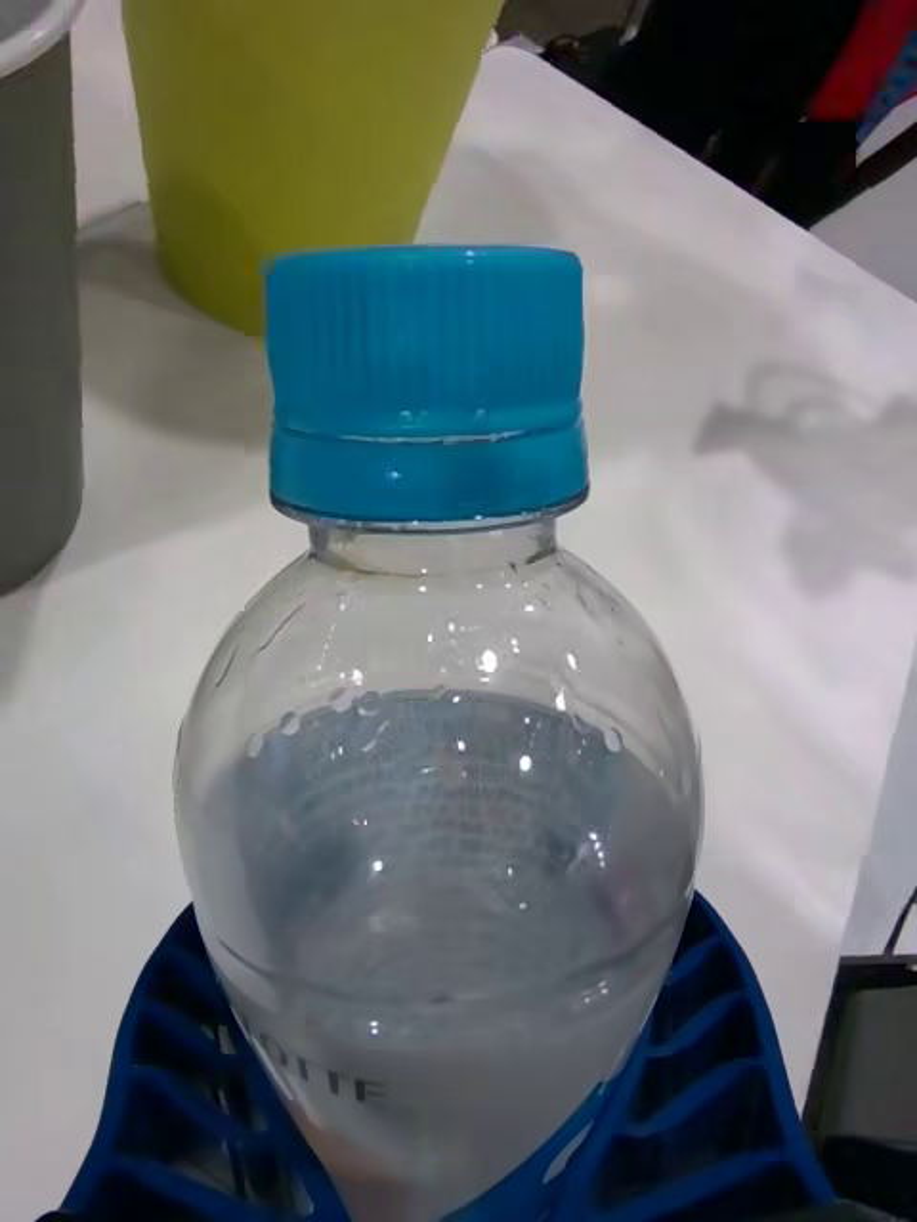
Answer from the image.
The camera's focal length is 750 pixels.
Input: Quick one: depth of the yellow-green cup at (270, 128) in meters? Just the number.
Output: 0.356
